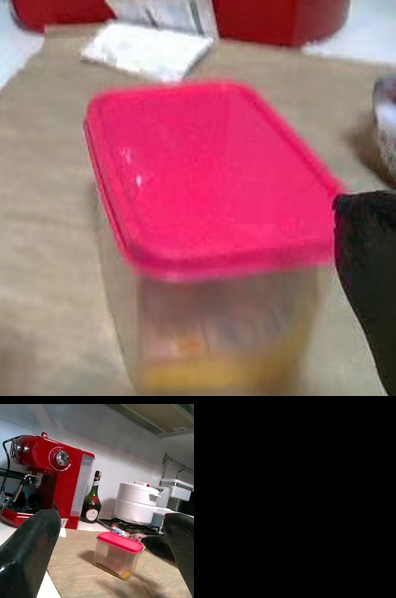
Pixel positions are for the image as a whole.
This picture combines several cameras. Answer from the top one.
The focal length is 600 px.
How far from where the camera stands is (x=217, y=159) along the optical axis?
0.18 m

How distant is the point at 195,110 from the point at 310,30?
24.8 cm

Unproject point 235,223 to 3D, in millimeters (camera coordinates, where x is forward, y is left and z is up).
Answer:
(153, -9, -6)

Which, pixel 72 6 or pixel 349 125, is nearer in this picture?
pixel 349 125

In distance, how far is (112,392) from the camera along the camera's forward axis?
18.5cm

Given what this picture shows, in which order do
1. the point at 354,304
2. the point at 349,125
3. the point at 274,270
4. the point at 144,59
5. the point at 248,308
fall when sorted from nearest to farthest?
1. the point at 354,304
2. the point at 274,270
3. the point at 248,308
4. the point at 349,125
5. the point at 144,59

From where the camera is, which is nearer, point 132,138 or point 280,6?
point 132,138

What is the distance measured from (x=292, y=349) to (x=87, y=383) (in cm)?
6.4

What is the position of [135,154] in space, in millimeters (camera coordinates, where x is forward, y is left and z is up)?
(175, 19, 13)

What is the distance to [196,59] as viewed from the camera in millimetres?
386

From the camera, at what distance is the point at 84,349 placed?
19.6 centimetres

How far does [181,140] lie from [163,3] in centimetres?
24.1

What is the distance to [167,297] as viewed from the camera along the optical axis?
16.1 cm

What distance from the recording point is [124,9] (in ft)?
1.32

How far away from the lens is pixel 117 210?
154mm

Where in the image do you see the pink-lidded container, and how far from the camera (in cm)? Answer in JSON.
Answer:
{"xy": [204, 219], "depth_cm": 15.3}

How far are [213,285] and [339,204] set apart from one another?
64mm

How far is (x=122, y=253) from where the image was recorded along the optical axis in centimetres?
15.0
